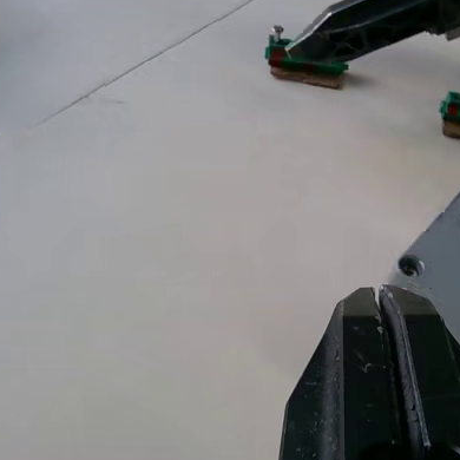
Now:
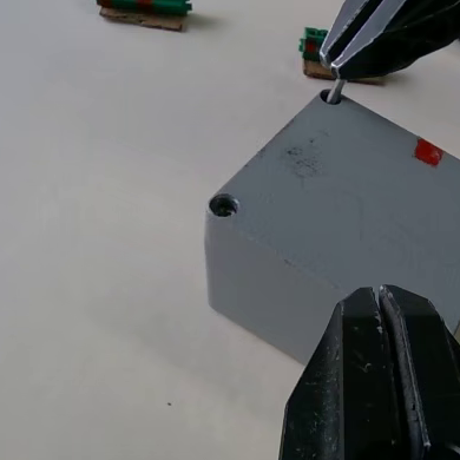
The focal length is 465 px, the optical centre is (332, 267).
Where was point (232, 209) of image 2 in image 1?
[415, 269]
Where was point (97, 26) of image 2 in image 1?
[270, 85]
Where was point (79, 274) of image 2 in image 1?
[253, 303]
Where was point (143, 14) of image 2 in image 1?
[306, 74]
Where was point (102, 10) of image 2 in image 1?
[272, 68]
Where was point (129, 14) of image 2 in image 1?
[294, 73]
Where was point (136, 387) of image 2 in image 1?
hidden
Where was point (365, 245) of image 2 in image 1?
out of view
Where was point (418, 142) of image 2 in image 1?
out of view
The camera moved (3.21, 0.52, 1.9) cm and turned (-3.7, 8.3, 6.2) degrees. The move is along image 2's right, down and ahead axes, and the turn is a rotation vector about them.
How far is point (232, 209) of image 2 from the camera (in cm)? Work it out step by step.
Match in image 1: (415, 269)
Lens distortion: small
Without the rotation = (415, 269) rotated by (3.7, -8.3, -6.2) degrees = (345, 234)
Shift in x = 345 - 232 = 113 px
Pixels from centre = 345 - 332 = 13 px
Depth = (focal length * move right - pixels from centre * move ahead) / shift = (465 * 3.21 - 13 * 1.9) / 113 = (1492.65 - 24.7) / 113 = 1467.95 / 113 = 13.0 cm
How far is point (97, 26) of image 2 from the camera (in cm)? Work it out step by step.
Match in image 1: (270, 85)
Lens distortion: too large to triangulate
Depth by eye: about 23.1 cm
